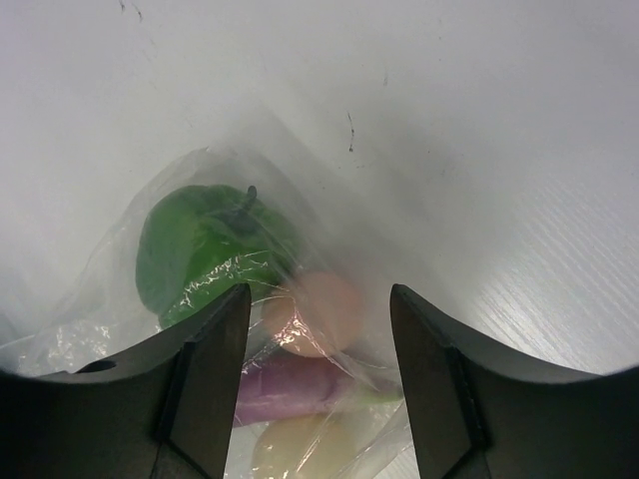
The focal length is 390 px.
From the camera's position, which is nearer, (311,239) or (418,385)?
(418,385)

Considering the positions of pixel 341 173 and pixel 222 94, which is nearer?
pixel 341 173

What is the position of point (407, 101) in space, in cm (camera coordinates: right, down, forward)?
(4.9, -8.2, 22.5)

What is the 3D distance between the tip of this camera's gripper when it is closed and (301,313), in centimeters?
6.1

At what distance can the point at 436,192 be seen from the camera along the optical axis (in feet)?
0.723

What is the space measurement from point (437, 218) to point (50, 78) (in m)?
0.320

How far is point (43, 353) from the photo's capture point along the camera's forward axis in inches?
12.49

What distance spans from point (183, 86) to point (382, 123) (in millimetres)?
145

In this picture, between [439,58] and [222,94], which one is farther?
[222,94]

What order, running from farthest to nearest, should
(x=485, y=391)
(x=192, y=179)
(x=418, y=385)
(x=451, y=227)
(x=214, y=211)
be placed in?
(x=192, y=179)
(x=451, y=227)
(x=214, y=211)
(x=418, y=385)
(x=485, y=391)

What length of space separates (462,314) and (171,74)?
0.251m

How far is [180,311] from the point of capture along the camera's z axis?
0.643 feet

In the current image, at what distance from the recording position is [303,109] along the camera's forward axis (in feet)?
0.802

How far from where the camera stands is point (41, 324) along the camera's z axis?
317 millimetres

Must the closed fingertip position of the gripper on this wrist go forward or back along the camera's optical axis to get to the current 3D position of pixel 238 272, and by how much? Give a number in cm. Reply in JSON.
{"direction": "forward", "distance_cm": 3.8}

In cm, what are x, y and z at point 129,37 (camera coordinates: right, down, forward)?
(-14.3, -15.3, 28.6)

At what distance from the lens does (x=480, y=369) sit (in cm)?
7.1

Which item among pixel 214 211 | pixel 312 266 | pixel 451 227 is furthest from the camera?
pixel 312 266

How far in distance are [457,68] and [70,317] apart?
330mm

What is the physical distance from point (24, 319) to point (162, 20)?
0.265 metres

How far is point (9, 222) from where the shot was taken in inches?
12.87

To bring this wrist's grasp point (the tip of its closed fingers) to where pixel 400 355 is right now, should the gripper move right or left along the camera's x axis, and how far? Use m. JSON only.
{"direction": "right", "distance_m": 0.028}

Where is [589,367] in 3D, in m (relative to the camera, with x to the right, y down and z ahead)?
(0.137, 0.064, 0.198)

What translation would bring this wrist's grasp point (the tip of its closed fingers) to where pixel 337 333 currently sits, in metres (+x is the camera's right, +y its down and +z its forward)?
(0.010, 0.030, 0.068)

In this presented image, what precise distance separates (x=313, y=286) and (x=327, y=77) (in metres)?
0.128

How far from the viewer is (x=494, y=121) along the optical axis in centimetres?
21.1

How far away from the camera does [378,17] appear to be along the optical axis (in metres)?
0.229
